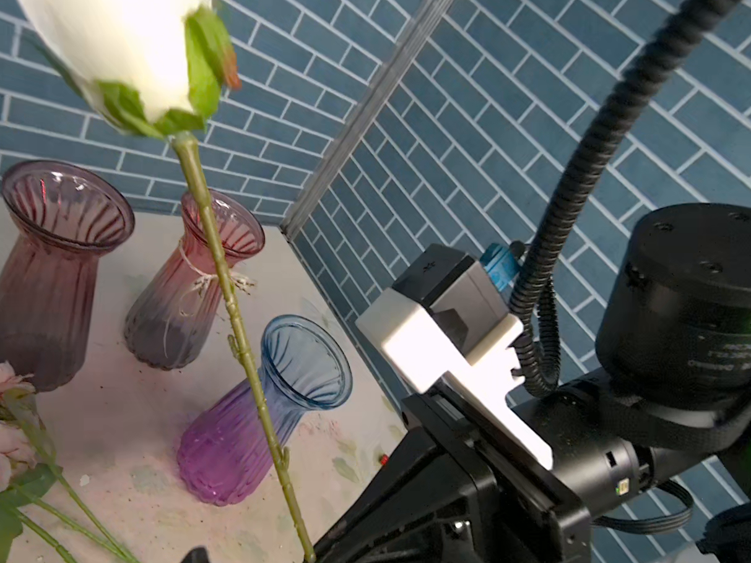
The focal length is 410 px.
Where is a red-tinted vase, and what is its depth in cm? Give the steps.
Location: (70, 214)
Endpoints: (8, 361), (81, 168)
Apparent size = sqrt((81 - 8)**2 + (361 - 168)**2) = 206 px
Actual size ~ 18.7 cm
Depth = focal length * actual size / apparent size = 410 * 18.7 / 206 = 37.2 cm
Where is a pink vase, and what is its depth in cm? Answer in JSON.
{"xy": [169, 320], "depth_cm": 50.4}
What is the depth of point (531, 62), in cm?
67.1
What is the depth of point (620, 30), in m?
0.593
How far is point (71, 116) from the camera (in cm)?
57.5
